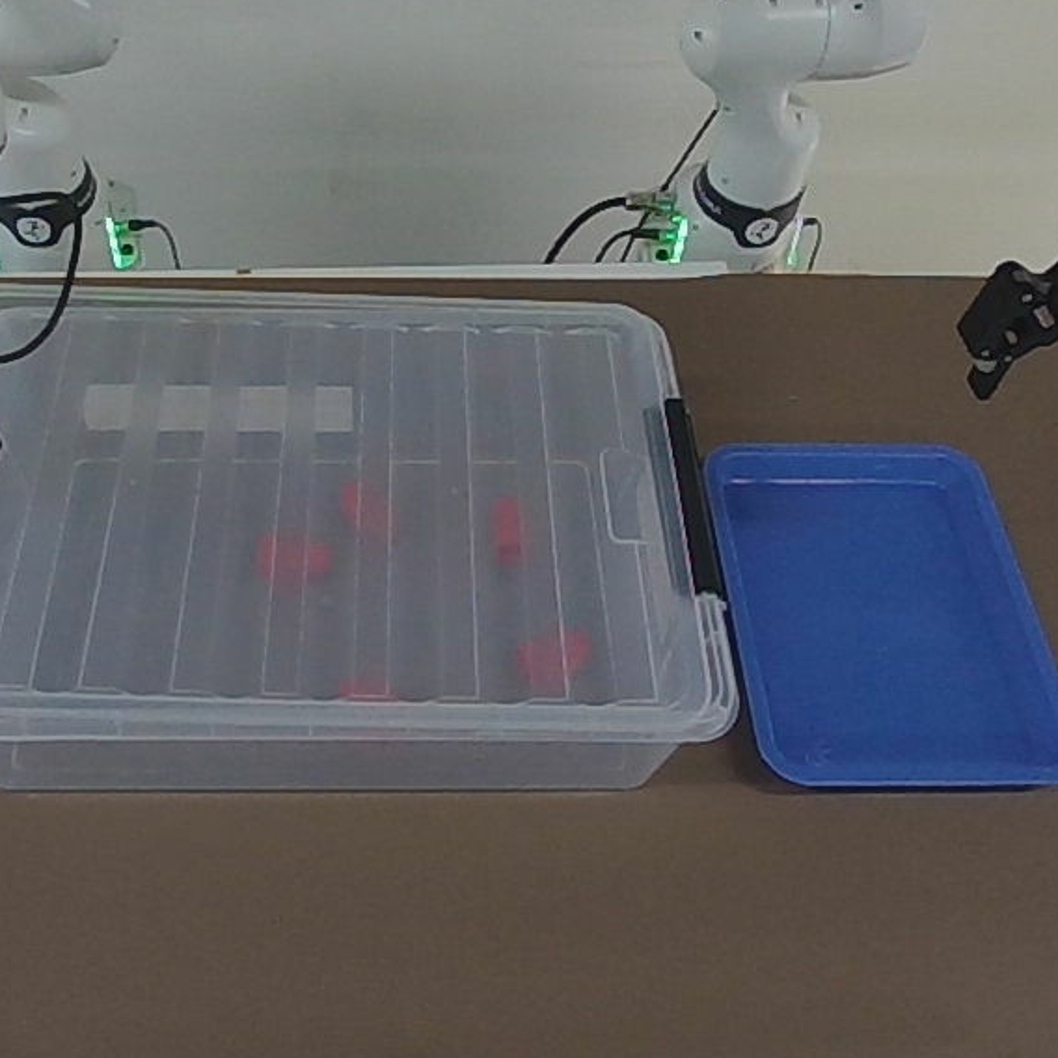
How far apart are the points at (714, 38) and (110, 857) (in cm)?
93.2
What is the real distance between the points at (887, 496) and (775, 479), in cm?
10.6
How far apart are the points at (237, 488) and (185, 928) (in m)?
0.328
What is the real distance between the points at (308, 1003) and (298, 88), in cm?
137.8
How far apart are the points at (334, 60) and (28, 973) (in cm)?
136.2
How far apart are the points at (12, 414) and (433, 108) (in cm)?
112.7
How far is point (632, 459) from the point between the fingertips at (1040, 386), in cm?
28.3
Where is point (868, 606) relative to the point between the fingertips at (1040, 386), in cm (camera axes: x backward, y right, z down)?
-24.6, -1.4, 17.1
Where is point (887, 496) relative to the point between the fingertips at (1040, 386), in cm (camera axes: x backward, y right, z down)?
-31.2, 3.1, 7.3
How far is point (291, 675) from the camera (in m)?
0.772
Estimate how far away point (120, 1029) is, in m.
0.807
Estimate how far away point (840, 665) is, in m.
0.976
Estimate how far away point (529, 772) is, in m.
0.921
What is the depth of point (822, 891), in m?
0.871
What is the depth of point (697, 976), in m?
0.834
